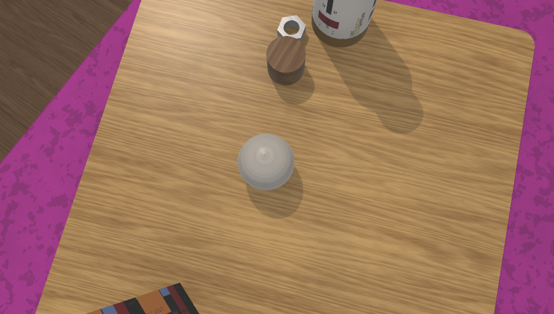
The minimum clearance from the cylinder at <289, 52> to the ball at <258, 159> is 4.6 centimetres.
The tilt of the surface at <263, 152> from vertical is 82 deg.
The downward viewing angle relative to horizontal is 77 deg.
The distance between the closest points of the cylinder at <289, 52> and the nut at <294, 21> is 0.4 centimetres.
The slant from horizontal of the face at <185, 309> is 78 deg.
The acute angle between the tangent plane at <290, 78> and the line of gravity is 0 deg.
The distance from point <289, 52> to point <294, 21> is 3.7 centimetres.
